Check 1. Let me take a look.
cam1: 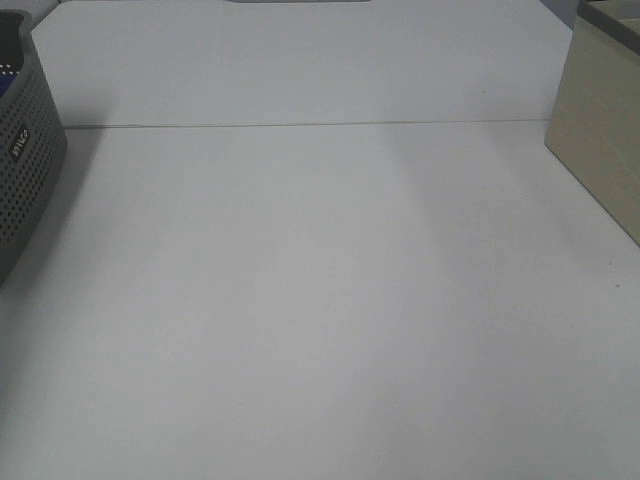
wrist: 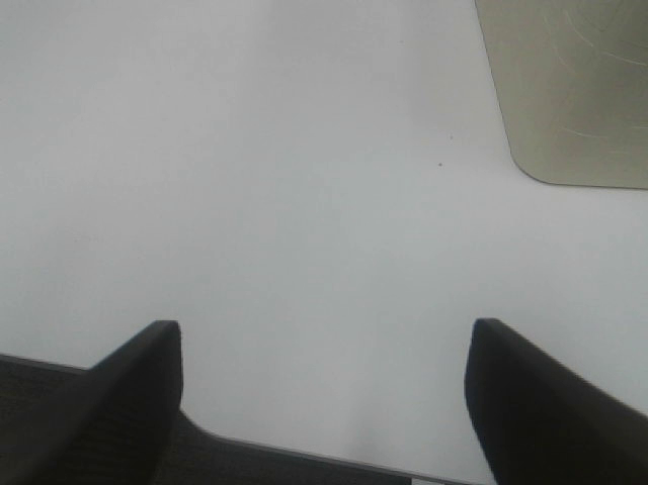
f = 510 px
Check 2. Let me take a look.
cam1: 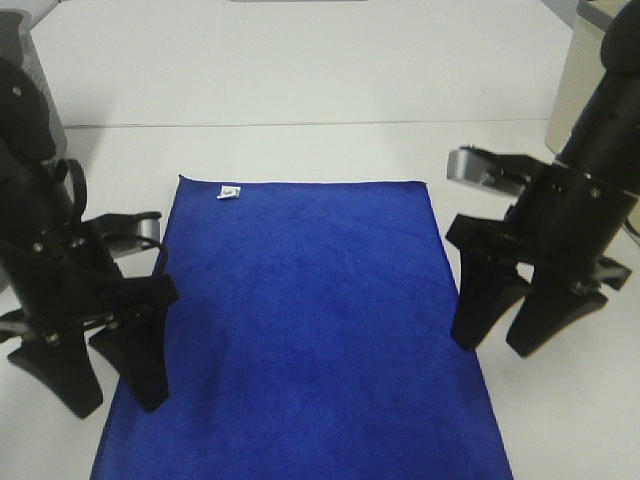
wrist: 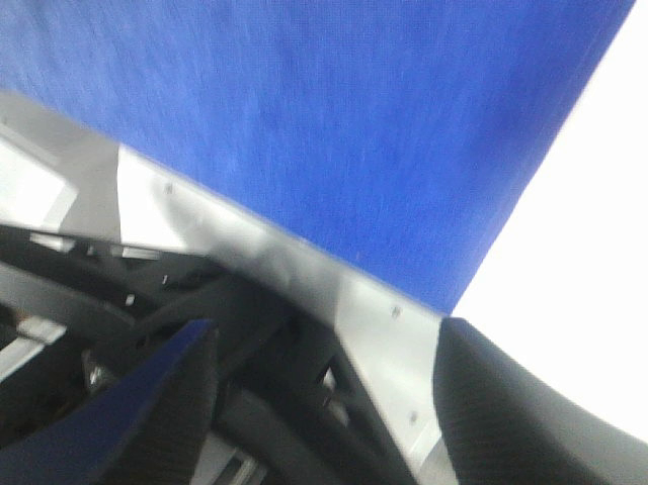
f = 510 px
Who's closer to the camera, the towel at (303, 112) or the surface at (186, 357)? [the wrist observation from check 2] Looking at the towel at (303, 112) and the surface at (186, 357), what sits nearer the lens is the surface at (186, 357).
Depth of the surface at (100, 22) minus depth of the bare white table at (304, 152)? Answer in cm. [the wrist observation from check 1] The range offset of the surface at (100, 22) beyond the bare white table at (304, 152) is 7.0 cm.
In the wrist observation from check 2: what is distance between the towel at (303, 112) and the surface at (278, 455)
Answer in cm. The segment joining the towel at (303, 112) and the surface at (278, 455) has a length of 34.4 cm.
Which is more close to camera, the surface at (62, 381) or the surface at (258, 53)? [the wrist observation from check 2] In the depth comparison of the surface at (62, 381) and the surface at (258, 53), the closer one is the surface at (258, 53).
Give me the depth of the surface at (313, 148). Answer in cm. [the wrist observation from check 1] From the lens, the surface at (313, 148) is about 41.1 cm away.
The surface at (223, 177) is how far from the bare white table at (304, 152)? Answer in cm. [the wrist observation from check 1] The surface at (223, 177) lies at a distance from the bare white table at (304, 152) of about 6.8 cm.
